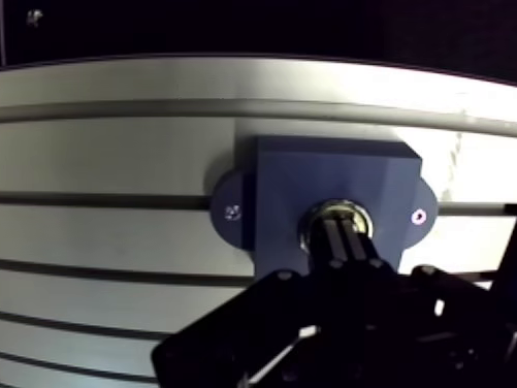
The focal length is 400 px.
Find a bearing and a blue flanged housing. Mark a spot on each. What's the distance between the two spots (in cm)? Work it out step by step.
Bearing: at (340, 209), depth ≈ 17.4 cm
Blue flanged housing: at (276, 181), depth ≈ 17.1 cm
Difference across the image ≈ 3.1 cm
Depth difference = 17.4 − 17.1 = 0.3 cm
Total distance = √(difference across the image² + depth difference²) = √(3.1² + 0.3²) = 3.1 cm
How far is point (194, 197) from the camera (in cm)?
20.8
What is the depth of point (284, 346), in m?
0.127
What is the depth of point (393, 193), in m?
0.175
